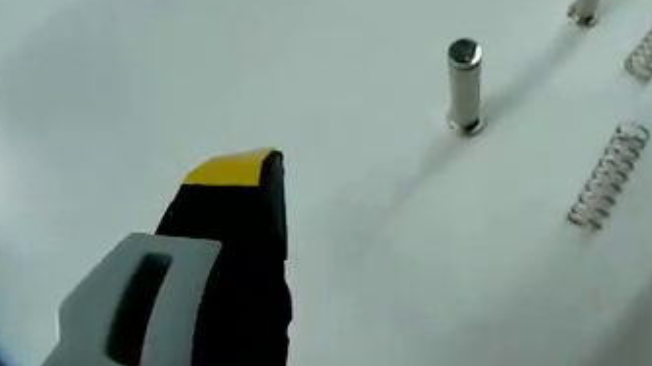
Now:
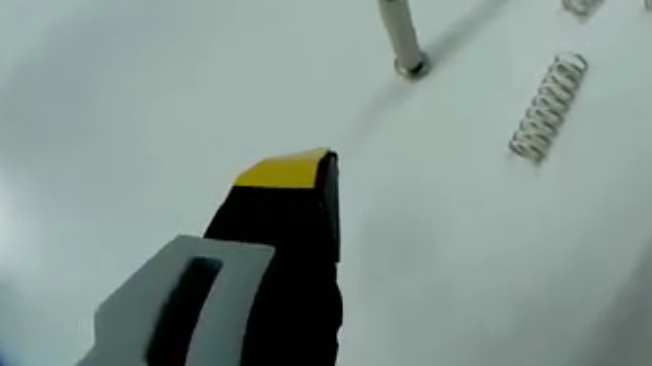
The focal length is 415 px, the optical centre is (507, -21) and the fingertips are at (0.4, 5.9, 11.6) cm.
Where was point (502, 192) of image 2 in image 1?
[558, 260]
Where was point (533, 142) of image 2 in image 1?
[591, 215]
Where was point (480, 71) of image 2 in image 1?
[537, 132]
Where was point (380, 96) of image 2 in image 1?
[430, 148]
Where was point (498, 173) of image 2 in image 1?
[555, 242]
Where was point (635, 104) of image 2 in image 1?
out of view
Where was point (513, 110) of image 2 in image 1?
[572, 180]
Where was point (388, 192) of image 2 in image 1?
[438, 252]
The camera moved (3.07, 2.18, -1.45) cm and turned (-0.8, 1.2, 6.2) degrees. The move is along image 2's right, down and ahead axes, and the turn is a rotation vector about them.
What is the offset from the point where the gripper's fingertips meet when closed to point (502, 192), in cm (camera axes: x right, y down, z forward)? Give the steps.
Match in image 1: (558, 260)
Lens distortion: too large to triangulate
Depth by eye ≈ 15.5 cm
Right of the camera ≈ -0.2 cm
Down from the camera ≈ 8.8 cm
From the fingertips = (right, down, depth) - fingertips = (-0.2, 8.8, 15.5) - (0.4, 5.9, 11.6) = (-0.6, 2.9, 3.9) cm
Is that point where the fingertips would close? no
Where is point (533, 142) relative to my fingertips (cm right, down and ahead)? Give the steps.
Match in image 1: (591, 215)
Lens distortion: too large to triangulate
Depth by eye ≈ 17.1 cm
Right of the camera ≈ 1.1 cm
Down from the camera ≈ 7.1 cm
From the fingertips = (right, down, depth) - fingertips = (1.1, 7.1, 17.1) - (0.4, 5.9, 11.6) = (0.7, 1.2, 5.5) cm
Is that point where the fingertips would close? no
